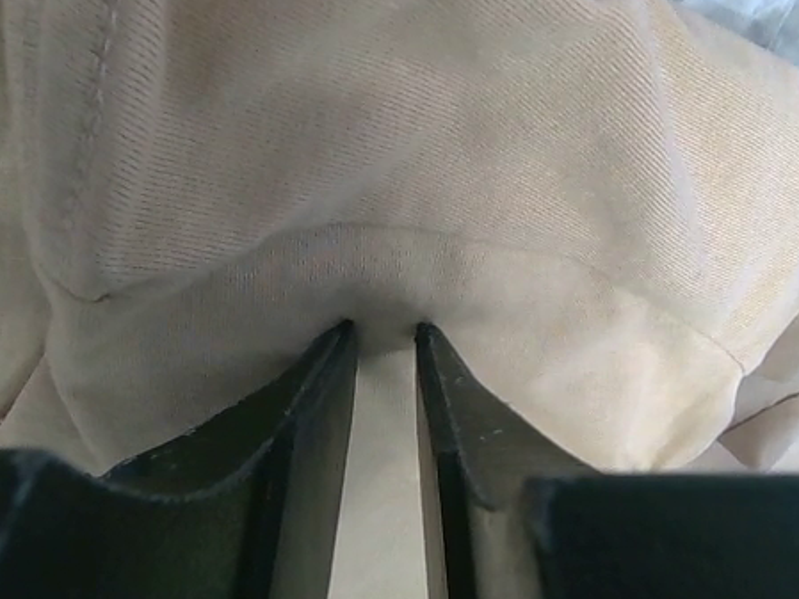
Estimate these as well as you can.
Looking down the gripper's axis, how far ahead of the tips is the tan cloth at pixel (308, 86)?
~0.008 m

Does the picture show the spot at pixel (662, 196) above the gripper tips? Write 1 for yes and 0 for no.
1

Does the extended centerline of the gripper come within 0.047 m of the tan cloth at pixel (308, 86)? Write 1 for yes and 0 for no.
0

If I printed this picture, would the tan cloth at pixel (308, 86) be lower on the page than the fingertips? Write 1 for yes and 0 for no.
0

